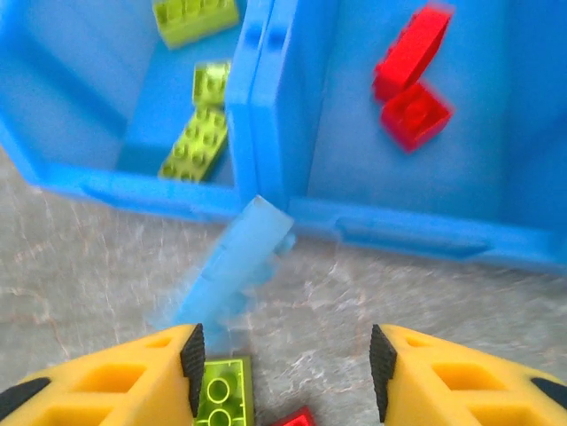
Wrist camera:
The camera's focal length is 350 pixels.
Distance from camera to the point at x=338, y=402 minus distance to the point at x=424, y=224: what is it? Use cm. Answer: The difference in camera distance, the point at x=338, y=402 minus the point at x=424, y=224, is 3.2 cm.
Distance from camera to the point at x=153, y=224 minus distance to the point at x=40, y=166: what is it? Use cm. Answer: The difference in camera distance, the point at x=153, y=224 minus the point at x=40, y=166, is 4.7 cm.
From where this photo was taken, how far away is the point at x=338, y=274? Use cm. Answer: The point at x=338, y=274 lies at roughly 22.5 cm from the camera.
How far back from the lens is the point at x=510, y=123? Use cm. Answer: The distance from the camera to the point at x=510, y=123 is 22.4 cm.
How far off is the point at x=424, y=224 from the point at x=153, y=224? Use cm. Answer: Measured point to point, the point at x=153, y=224 and the point at x=424, y=224 are 18.6 cm apart.
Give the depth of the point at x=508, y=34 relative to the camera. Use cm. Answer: In camera coordinates, the point at x=508, y=34 has a depth of 25.0 cm.
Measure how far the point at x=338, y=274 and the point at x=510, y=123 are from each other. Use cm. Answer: Taking depth into account, the point at x=338, y=274 and the point at x=510, y=123 are 14.9 cm apart.
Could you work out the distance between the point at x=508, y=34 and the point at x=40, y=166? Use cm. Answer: Measured in 3D, the distance from the point at x=508, y=34 to the point at x=40, y=166 is 33.0 cm.
